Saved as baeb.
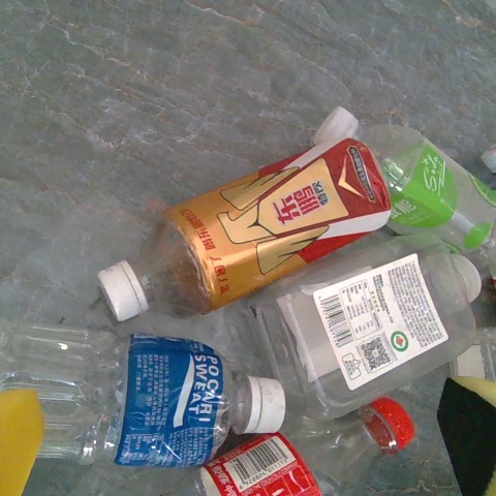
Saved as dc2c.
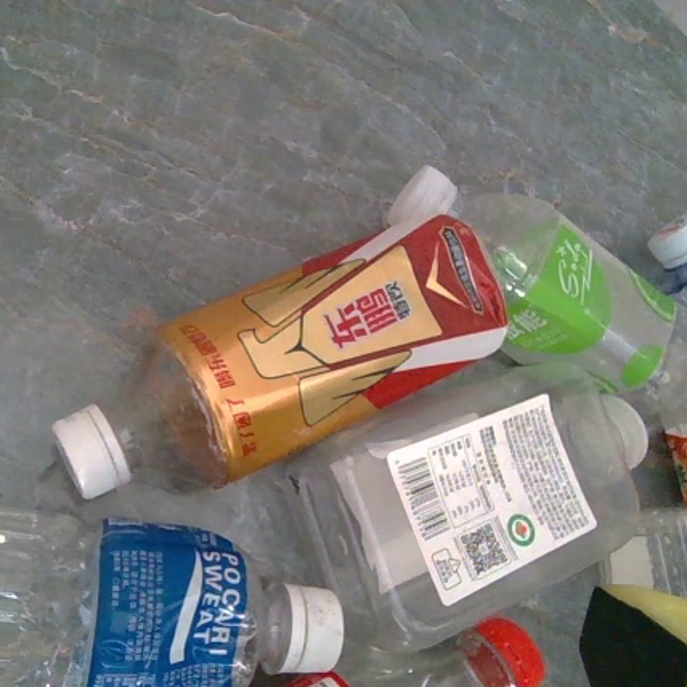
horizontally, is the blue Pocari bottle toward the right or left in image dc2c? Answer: left
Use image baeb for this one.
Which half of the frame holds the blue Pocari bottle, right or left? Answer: left
